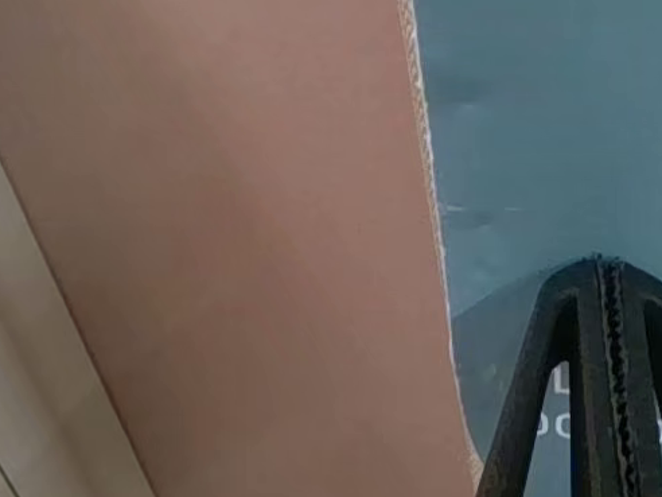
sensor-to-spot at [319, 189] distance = 41.3 centimeters
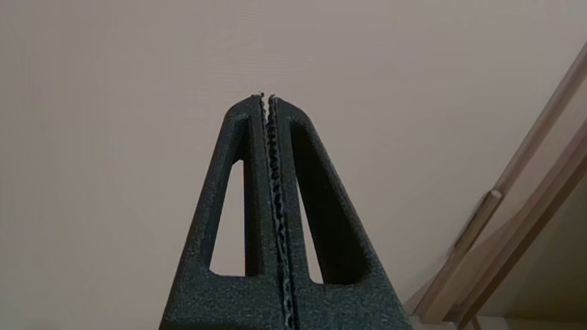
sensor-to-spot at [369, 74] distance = 57.4 centimeters
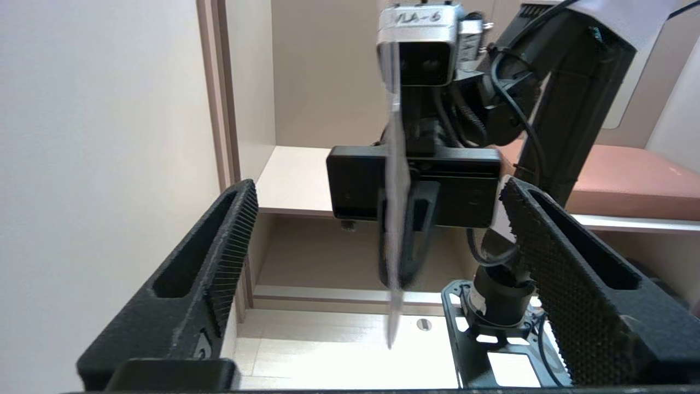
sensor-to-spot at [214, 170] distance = 83.2 centimeters
